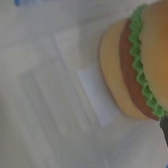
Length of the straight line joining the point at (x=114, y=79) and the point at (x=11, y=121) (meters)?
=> 0.094 meters
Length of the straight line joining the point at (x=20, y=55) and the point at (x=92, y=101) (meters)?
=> 0.066 meters
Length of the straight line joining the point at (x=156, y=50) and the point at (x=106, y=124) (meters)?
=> 0.065 meters
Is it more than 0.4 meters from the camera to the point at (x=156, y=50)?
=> No
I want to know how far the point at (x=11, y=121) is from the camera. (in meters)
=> 0.137 meters
